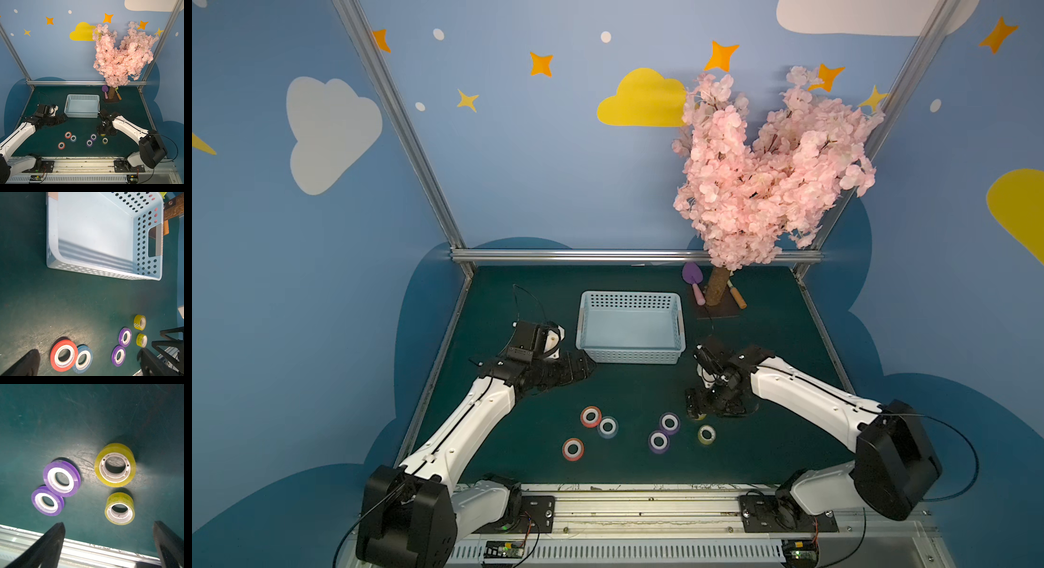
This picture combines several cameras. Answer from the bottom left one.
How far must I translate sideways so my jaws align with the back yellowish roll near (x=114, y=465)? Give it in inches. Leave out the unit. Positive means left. -0.4
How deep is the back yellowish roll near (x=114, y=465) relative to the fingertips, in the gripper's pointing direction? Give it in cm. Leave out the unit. 6.5
